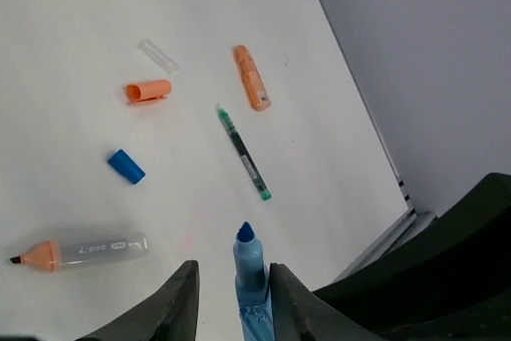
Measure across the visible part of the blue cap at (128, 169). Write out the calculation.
Actual size ≈ 3.1 cm
Endpoints: (113, 154), (139, 180)
Apparent size = √((139 - 113)² + (180 - 154)²) = 37 px
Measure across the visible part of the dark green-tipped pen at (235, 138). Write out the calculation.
Actual size ≈ 12.1 cm
Endpoints: (218, 105), (267, 199)
Apparent size = √((267 - 218)² + (199 - 105)²) = 106 px
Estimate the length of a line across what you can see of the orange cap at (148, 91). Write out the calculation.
Actual size ≈ 4.5 cm
Endpoints: (125, 95), (171, 88)
Apparent size = √((171 - 125)² + (95 - 88)²) = 47 px
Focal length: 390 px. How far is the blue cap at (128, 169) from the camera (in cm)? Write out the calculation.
Distance from the camera = focal length · actual size / apparent size = 390 · 3.1 / 37 = 32.7 cm
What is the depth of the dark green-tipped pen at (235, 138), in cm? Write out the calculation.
Distance from the camera = focal length · actual size / apparent size = 390 · 12.1 / 106 = 44.5 cm
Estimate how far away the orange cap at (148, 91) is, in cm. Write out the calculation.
Distance from the camera = focal length · actual size / apparent size = 390 · 4.5 / 47 = 37.3 cm
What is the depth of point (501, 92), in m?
0.628
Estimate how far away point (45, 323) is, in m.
0.275
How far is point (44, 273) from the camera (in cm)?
28.3
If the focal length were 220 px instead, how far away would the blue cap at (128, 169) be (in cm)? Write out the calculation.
Distance from the camera = focal length · actual size / apparent size = 220 · 3.1 / 37 = 18.4 cm
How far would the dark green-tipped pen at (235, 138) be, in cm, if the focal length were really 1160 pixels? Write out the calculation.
Distance from the camera = focal length · actual size / apparent size = 1160 · 12.1 / 106 = 132.4 cm
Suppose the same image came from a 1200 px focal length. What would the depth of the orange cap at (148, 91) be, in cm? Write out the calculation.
Distance from the camera = focal length · actual size / apparent size = 1200 · 4.5 / 47 = 114.9 cm
